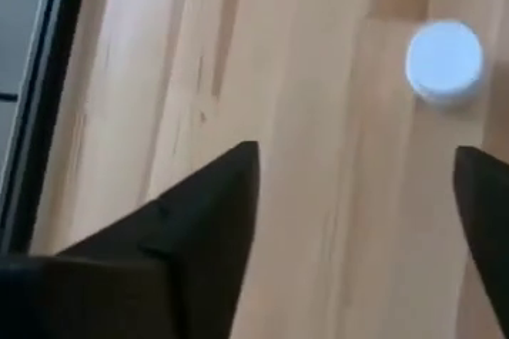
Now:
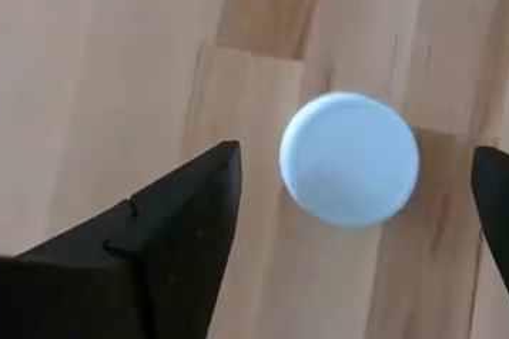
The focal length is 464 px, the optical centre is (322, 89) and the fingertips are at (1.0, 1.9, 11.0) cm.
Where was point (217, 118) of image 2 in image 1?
[369, 66]
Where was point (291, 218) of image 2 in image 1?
[422, 116]
